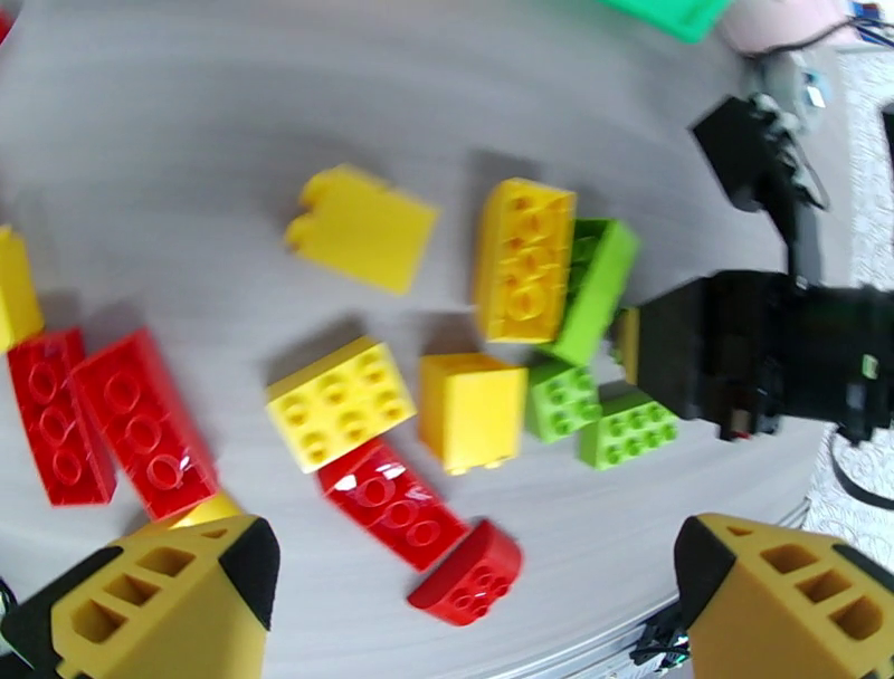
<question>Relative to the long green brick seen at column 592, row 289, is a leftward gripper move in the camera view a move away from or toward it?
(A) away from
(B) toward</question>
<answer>(A)</answer>
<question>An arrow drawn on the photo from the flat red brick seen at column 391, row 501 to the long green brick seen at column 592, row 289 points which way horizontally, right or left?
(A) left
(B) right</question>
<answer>(B)</answer>
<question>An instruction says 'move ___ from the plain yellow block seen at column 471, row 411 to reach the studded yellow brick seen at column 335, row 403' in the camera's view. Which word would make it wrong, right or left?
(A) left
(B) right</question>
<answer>(B)</answer>
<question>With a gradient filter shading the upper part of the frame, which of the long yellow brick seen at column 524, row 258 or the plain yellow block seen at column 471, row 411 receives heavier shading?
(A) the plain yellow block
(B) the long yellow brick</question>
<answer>(B)</answer>
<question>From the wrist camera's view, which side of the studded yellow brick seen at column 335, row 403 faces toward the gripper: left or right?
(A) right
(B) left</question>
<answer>(A)</answer>
